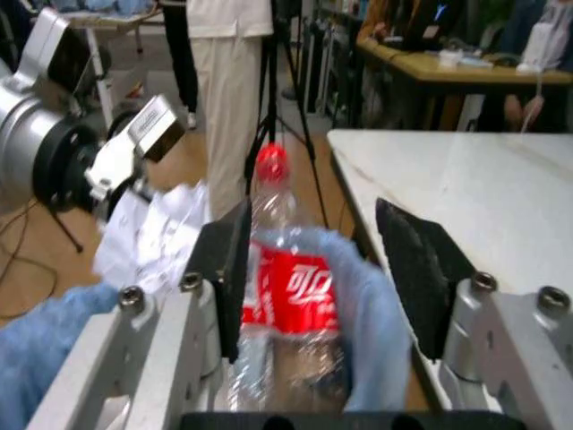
Report the depth value at the point at (269, 261). Answer: Approximately 0.22 meters
Report the depth value at the point at (164, 360). Answer: Approximately 0.06 meters
Report the depth value at the point at (379, 18). Answer: Approximately 2.11 meters
Report the depth value at the point at (484, 33). Answer: Approximately 2.47 meters
